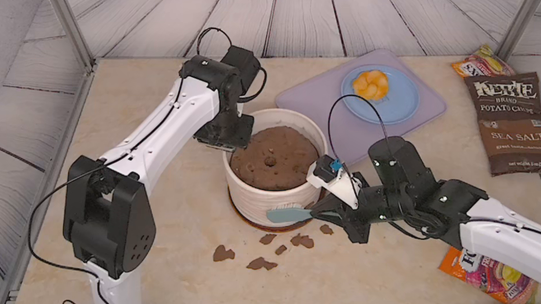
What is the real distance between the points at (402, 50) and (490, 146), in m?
0.367
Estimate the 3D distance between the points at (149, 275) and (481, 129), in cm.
82.6
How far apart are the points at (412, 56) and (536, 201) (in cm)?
48.8
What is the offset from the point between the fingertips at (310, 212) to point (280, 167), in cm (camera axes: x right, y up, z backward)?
-5.2, 6.0, -11.1
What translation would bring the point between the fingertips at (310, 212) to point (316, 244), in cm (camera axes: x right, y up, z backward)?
2.3, -10.0, -12.5
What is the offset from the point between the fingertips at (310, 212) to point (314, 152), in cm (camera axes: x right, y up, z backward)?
2.0, 8.7, -13.8
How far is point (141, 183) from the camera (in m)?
0.487
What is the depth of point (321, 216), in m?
0.757
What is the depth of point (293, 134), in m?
0.932
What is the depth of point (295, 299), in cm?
82.7
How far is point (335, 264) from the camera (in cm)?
86.9
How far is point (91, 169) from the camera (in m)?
0.492
